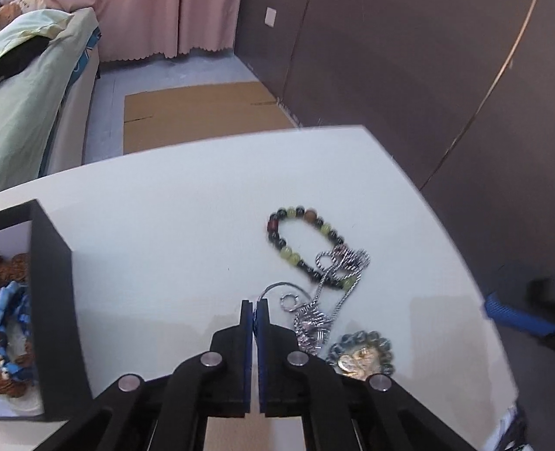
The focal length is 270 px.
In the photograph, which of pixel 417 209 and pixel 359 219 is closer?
pixel 359 219

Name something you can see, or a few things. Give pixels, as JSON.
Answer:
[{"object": "thin silver ring", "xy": [275, 290]}]

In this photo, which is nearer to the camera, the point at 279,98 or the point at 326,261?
the point at 326,261

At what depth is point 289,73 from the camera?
40.16 inches

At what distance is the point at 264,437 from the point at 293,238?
0.140m

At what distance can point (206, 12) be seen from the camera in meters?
1.094

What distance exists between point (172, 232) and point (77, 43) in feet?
3.098

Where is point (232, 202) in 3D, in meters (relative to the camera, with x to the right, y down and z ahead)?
(-0.035, -0.018, 0.207)

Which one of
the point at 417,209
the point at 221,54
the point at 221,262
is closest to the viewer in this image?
the point at 221,262

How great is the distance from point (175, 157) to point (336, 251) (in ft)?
0.522

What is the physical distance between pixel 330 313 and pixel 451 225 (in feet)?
1.835

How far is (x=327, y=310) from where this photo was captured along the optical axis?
0.568ft

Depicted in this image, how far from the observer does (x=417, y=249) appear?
222mm

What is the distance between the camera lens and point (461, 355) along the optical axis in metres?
0.169

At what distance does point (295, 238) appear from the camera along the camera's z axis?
0.201 metres

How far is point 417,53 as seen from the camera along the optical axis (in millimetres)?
502

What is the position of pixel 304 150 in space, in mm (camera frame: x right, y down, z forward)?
(28, -75, 262)

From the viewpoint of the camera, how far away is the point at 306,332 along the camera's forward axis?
0.529ft
